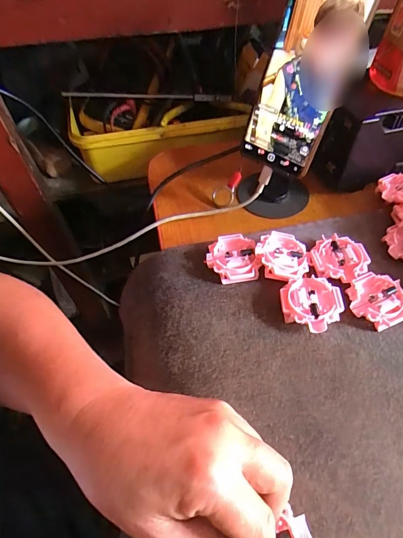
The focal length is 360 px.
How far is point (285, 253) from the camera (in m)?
0.331
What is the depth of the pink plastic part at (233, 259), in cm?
34.2
